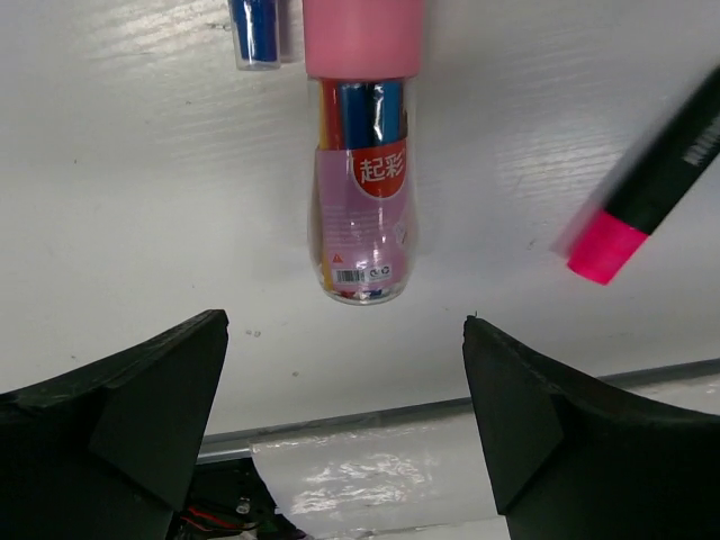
Compared to the spot at <108, 509>, how much farther from the lens is the spot at <609, 43>? In millimeters, please.
=> I'd say 97 mm.
I want to know how far the spot at <587, 455> is from the camera. In millimeters, please.
=> The camera is 67 mm from the spot at <587, 455>.
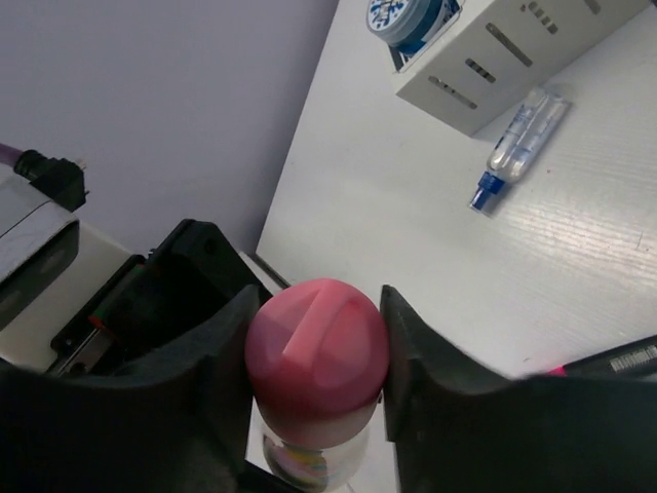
Compared to the spot at <23, 264>, how much farther from the lens is the spot at <436, 153>? In millimeters, please.
=> I'd say 375 mm.
I want to know how far the spot at <445, 308> is from the camera. In millimeters, please.
=> The camera is 446 mm from the spot at <445, 308>.
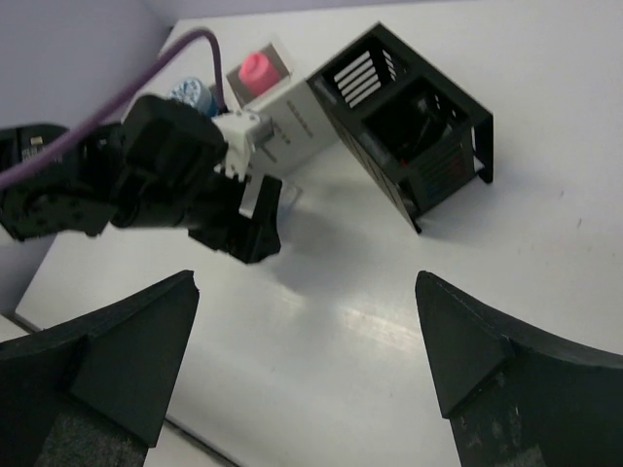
Compared to the spot at <142, 300>, how much farther from the lens is the spot at <110, 150>? In millimeters, please.
=> I'd say 195 mm.
I want to know how far the spot at <576, 67> is from the camera. In millimeters, please.
=> The camera is 456 mm from the spot at <576, 67>.
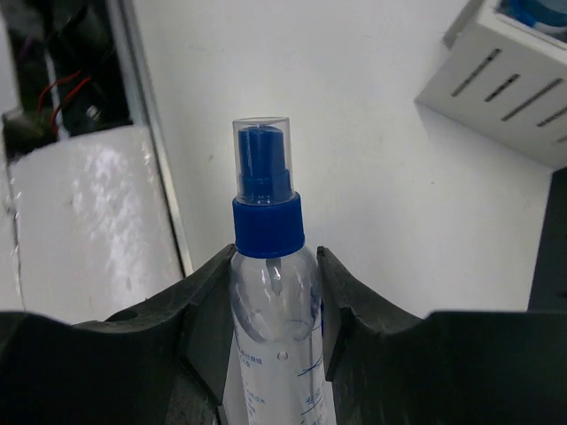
I want to know how far the spot at <116, 101> is from the camera. In millimeters, please.
=> The camera is 381 mm from the spot at <116, 101>.
